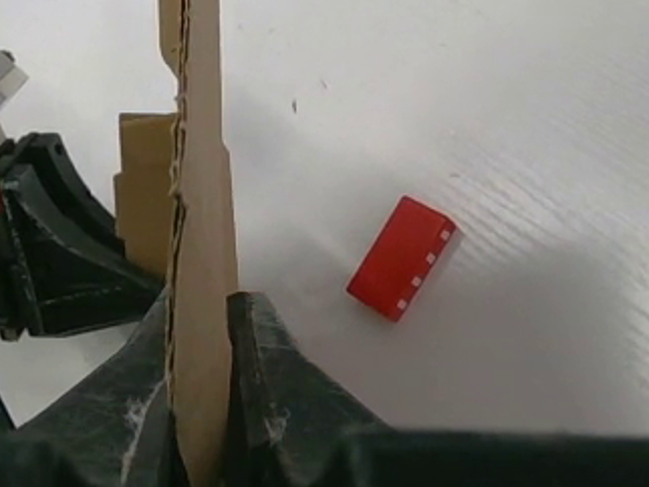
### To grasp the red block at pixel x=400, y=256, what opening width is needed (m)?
About 0.031 m

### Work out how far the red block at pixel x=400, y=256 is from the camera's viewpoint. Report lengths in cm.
About 39.4 cm

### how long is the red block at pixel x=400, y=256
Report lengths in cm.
About 5.8 cm

